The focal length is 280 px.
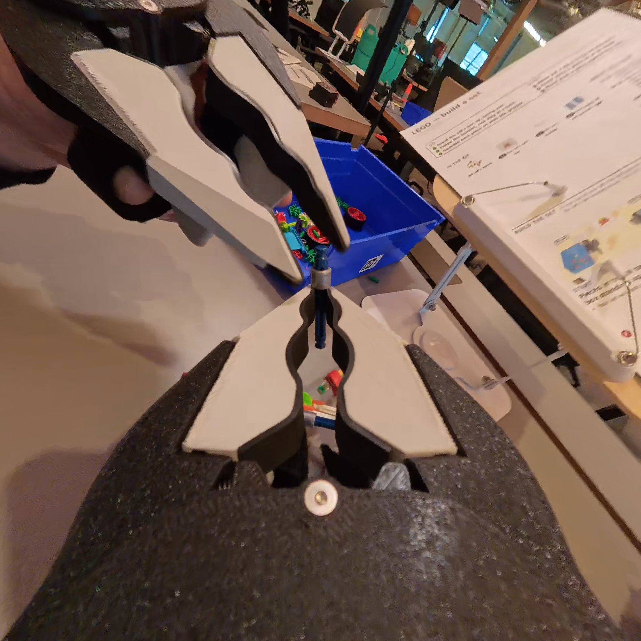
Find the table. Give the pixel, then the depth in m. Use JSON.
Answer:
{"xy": [97, 291], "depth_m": 0.263}

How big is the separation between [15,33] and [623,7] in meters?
8.392

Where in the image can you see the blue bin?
(393, 244)

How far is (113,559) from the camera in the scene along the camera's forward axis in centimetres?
4.4

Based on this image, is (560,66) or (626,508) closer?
(560,66)

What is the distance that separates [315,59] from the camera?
2408 millimetres

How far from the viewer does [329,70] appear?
2.548m

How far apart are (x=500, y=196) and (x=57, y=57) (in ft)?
1.160

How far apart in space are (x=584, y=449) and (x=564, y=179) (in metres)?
0.386

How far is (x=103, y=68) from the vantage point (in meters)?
0.094

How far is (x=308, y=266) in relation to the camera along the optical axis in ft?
1.323

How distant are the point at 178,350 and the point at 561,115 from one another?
47.7 cm

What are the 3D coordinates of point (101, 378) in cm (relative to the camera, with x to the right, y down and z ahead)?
(-17.2, 4.6, 22.3)

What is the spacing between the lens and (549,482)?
348 mm

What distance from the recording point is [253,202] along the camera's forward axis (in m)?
0.103

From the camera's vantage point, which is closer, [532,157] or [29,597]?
[29,597]

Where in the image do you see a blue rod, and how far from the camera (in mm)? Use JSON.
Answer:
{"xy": [320, 320], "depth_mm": 137}

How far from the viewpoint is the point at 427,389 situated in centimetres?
7.8

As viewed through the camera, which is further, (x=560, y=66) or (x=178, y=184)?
(x=560, y=66)

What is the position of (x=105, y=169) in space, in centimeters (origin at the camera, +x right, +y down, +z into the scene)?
(-8.0, -5.7, 10.5)
